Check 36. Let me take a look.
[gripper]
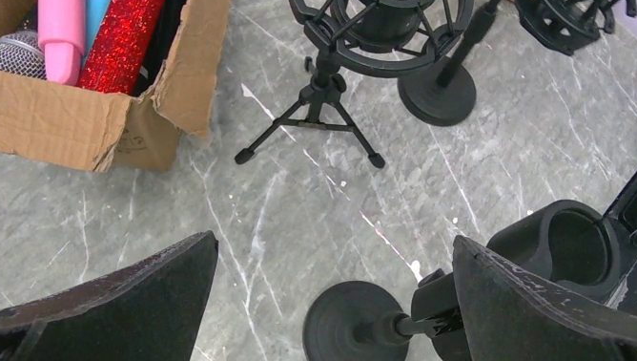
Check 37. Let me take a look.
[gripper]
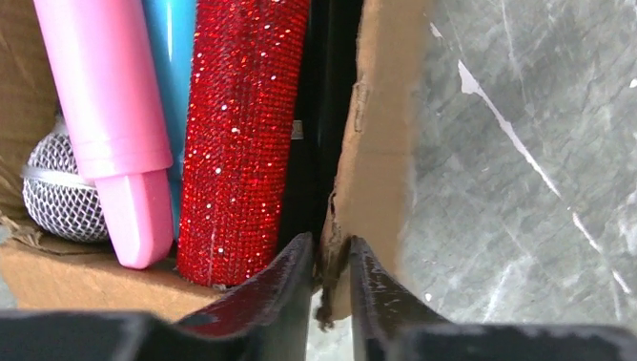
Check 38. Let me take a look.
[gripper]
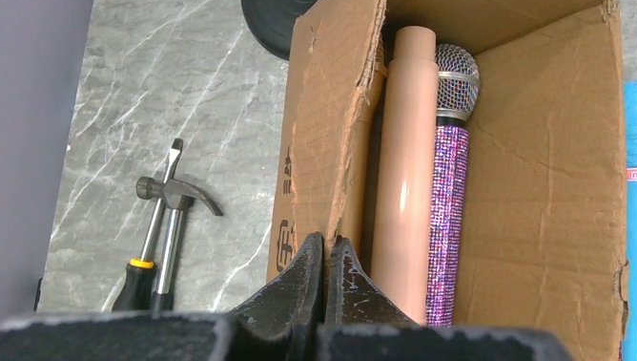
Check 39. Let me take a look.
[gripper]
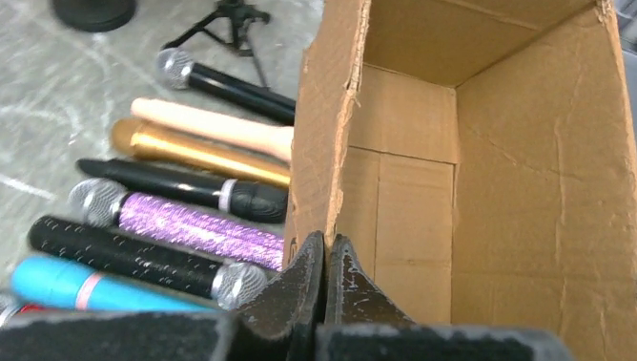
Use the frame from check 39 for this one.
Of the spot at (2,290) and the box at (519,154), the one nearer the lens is the box at (519,154).
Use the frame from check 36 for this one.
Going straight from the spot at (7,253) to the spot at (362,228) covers 351 millimetres.
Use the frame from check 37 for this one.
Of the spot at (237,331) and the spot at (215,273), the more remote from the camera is the spot at (215,273).
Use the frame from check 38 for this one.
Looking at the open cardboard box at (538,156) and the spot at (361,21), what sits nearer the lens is the spot at (361,21).
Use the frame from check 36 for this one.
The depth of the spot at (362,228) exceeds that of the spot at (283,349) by 61 millimetres.
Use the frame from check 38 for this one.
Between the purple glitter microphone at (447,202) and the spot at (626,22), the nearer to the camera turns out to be the purple glitter microphone at (447,202).
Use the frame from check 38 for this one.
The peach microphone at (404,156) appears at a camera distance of 233 millimetres.
